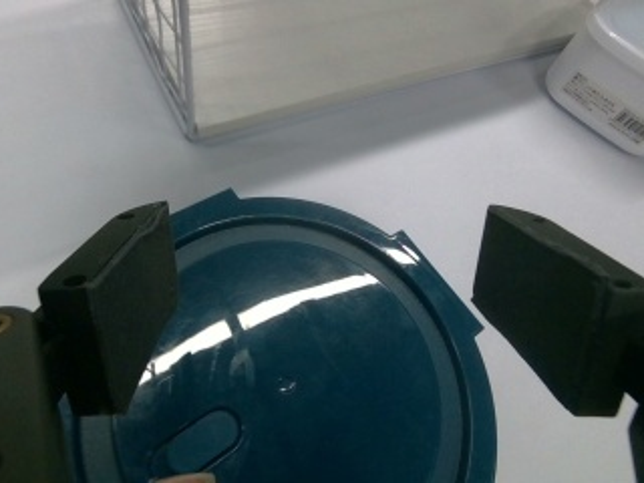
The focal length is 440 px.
Question: Please report the distance between the lens and the spot at x=419, y=238. Measure in cm.
Answer: 26.3 cm

Question: Which of the two, the spot at x=335, y=339 or the spot at x=258, y=79, is further from the camera?
Answer: the spot at x=258, y=79

Question: So how far away from us is the spot at x=157, y=282 in this picture? Measure in cm.
Answer: 9.2 cm

